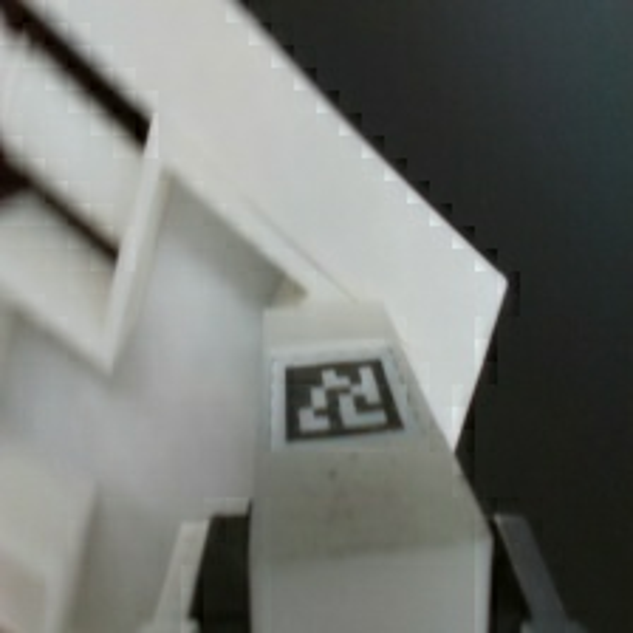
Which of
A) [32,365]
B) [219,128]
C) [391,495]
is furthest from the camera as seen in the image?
[32,365]

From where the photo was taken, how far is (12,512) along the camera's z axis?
4.67 inches

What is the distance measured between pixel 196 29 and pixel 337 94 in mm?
47

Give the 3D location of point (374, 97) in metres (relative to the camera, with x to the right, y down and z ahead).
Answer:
(0.016, -0.037, 0.137)

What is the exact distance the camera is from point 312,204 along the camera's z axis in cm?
11.2

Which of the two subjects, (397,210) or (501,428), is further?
(501,428)

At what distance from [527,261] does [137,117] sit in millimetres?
126

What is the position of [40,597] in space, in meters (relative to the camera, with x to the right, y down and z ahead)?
(-0.076, 0.044, 0.121)

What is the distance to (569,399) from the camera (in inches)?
6.35

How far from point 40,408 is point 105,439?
0.019 m

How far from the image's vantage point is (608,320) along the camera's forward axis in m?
0.159

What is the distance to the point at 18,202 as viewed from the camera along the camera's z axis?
12.5 cm

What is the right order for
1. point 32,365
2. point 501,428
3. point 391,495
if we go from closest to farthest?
point 391,495, point 32,365, point 501,428

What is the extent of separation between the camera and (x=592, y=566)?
173 mm

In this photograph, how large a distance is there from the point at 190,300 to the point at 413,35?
0.269 feet

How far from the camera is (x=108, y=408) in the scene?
13.9cm

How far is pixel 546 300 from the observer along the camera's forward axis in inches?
6.08

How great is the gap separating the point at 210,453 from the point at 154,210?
0.052m

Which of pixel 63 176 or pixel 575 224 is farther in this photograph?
pixel 575 224

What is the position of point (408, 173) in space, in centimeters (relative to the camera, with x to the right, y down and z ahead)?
(2.8, -2.5, 14.2)

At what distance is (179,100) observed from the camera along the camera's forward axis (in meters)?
0.105

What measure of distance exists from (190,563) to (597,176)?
0.477 ft

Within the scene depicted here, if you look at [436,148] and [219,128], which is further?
[436,148]
